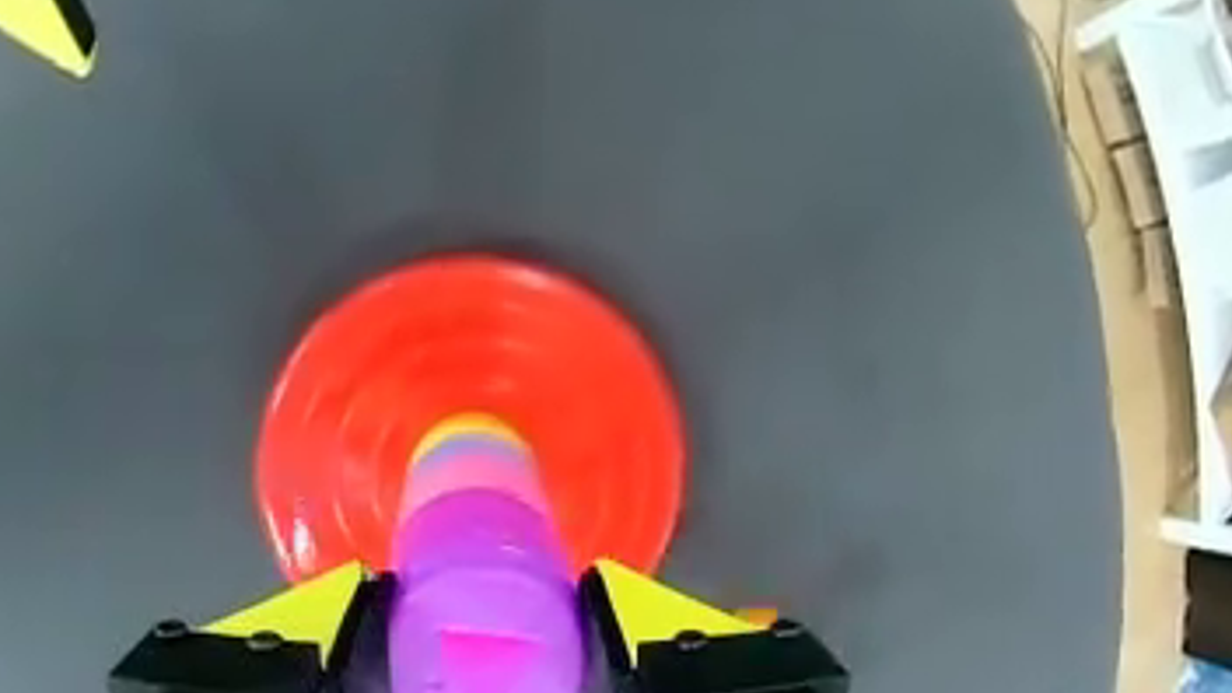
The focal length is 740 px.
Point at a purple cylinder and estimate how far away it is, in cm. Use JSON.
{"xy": [488, 635], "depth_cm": 9.2}
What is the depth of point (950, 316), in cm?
32.5
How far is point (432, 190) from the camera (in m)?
0.306
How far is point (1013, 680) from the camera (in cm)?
31.9
